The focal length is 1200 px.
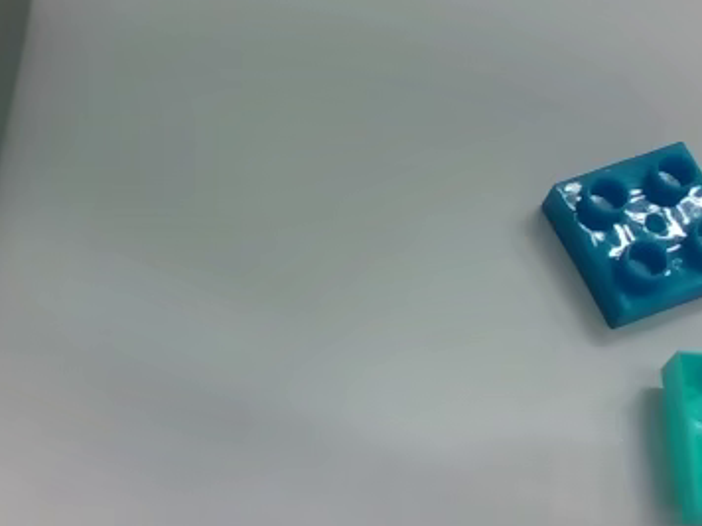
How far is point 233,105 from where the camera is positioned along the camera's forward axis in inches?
10.54

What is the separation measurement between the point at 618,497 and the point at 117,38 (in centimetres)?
14.6

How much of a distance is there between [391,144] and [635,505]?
90 mm

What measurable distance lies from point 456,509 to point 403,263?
0.172 feet

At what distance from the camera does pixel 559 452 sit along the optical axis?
0.789 feet

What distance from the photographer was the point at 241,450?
0.232 metres

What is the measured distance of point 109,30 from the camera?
0.273 m

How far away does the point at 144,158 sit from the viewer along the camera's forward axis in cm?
25.9

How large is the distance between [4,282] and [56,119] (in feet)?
0.135

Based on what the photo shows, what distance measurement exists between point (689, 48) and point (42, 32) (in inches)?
5.90

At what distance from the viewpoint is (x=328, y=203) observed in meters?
0.259

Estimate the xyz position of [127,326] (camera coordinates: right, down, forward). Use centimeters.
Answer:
(-4.5, 1.3, 24.1)

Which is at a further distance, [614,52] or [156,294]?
[614,52]

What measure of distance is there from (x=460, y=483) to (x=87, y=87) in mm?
118

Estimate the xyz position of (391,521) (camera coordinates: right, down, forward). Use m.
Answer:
(0.007, 0.049, 0.230)

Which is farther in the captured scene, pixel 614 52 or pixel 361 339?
pixel 614 52

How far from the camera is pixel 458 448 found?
23.8 centimetres

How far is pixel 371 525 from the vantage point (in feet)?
0.752

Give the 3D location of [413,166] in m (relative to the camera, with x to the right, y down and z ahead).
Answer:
(0.014, -0.021, 0.266)

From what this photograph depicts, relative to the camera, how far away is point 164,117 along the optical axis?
264 mm
